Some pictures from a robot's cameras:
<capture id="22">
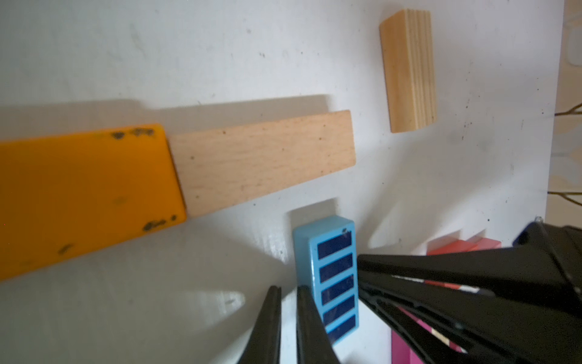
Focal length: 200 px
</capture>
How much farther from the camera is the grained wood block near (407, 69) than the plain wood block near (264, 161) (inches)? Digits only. 1.4
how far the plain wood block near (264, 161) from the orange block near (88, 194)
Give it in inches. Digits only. 1.9
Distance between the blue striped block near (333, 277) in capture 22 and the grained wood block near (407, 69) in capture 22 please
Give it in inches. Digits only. 4.3
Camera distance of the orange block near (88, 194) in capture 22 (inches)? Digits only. 2.0
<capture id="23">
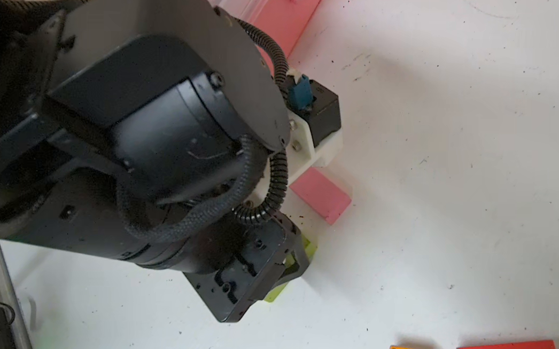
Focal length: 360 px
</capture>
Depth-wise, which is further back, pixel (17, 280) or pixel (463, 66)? pixel (17, 280)
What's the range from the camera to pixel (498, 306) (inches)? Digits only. 8.8
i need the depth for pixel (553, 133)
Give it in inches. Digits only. 10.3
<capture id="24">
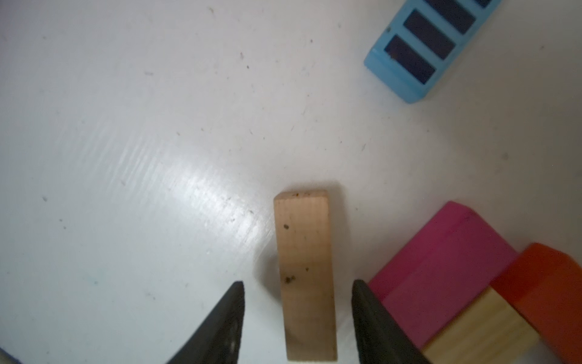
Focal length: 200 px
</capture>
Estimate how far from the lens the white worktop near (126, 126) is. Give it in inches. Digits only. 4.1
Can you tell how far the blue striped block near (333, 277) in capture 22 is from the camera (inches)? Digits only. 3.7
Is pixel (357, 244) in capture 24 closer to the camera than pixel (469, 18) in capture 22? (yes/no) yes
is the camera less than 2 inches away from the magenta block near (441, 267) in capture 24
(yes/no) no
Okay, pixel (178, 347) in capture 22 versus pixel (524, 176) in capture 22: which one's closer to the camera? pixel (178, 347) in capture 22
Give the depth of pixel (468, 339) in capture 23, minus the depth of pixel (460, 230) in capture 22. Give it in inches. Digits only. 1.3
